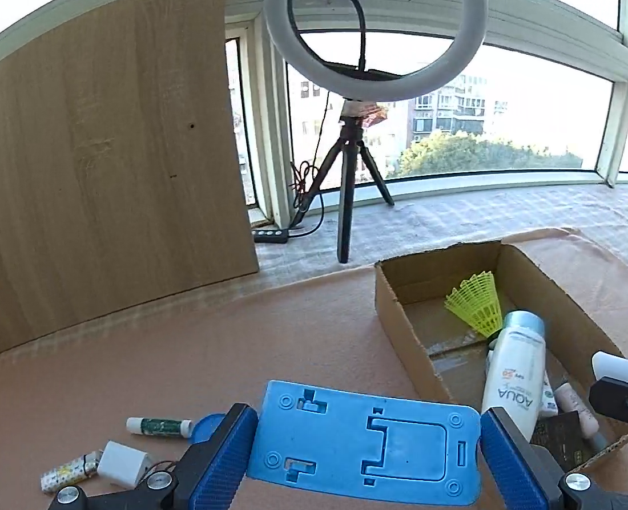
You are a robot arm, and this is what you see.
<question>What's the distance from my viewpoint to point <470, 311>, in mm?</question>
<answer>313</answer>
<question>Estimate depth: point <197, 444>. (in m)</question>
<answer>0.086</answer>
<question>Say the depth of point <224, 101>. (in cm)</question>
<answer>38.8</answer>
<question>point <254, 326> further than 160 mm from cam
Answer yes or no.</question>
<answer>Yes.</answer>
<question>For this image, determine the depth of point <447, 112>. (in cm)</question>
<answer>60.7</answer>
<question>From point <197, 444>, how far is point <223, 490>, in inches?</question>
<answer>0.6</answer>
